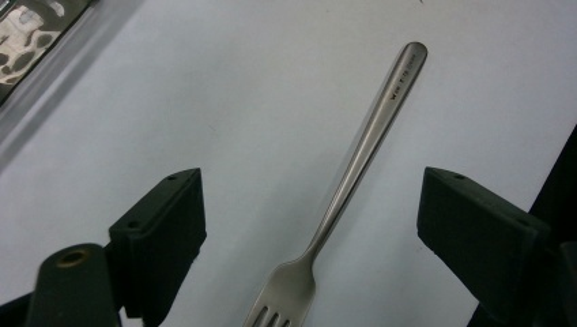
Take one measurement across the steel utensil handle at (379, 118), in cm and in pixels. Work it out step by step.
Actual size ≈ 12.8 cm
Endpoints: (307, 254), (420, 43)
Apparent size = √((420 - 307)² + (254 - 43)²) = 239 px
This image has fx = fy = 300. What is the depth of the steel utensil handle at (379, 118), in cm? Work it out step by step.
Depth = focal length × actual size / apparent size = 300 × 12.8 / 239 = 16.1 cm
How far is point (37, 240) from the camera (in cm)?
14.8
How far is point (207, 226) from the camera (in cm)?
14.7
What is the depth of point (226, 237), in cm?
14.6
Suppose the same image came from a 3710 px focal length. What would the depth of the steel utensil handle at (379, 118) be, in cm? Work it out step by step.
Depth = focal length × actual size / apparent size = 3710 × 12.8 / 239 = 198.7 cm
